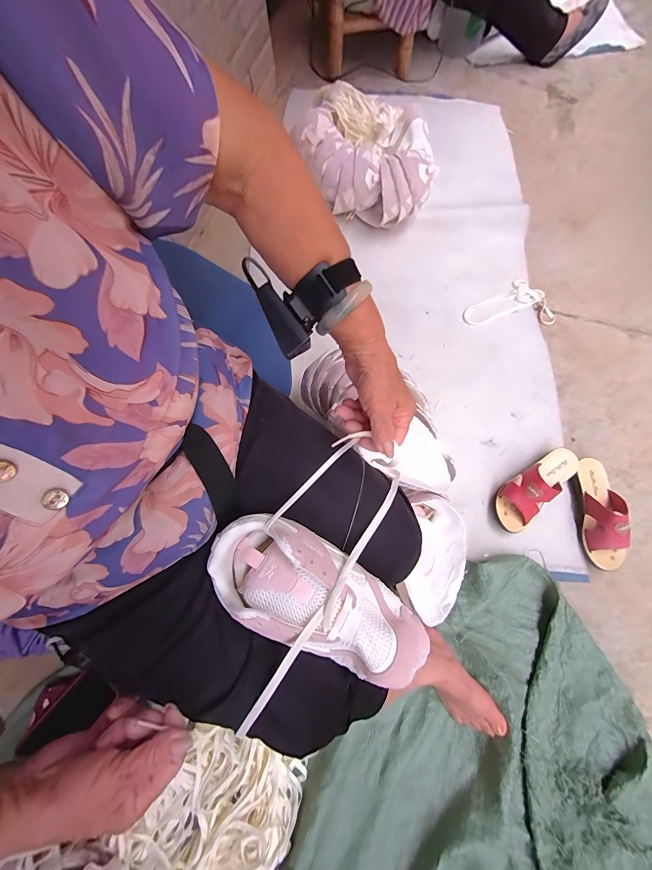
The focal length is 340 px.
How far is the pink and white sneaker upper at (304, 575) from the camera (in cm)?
33.8
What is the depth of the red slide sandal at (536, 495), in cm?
72.0
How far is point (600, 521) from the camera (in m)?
0.675
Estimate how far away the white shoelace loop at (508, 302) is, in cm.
91.3
